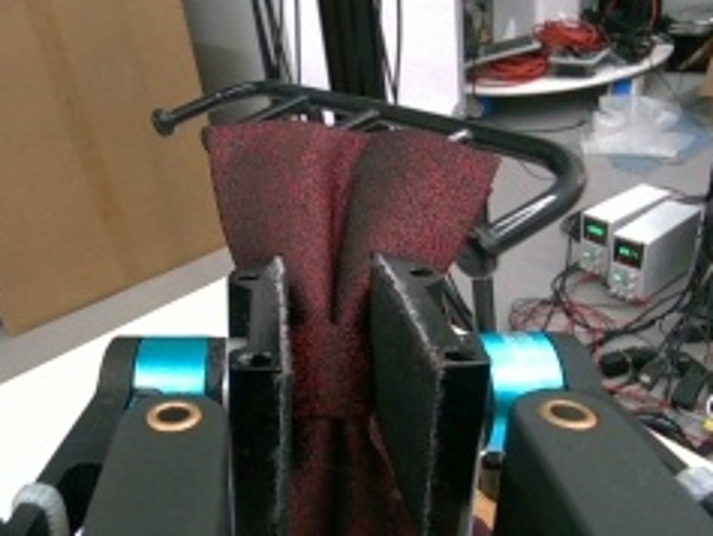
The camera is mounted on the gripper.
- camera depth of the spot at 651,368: 135 cm
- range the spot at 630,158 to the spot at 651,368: 116 cm
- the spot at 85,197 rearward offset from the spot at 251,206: 159 cm
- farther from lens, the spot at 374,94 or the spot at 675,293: The spot at 675,293
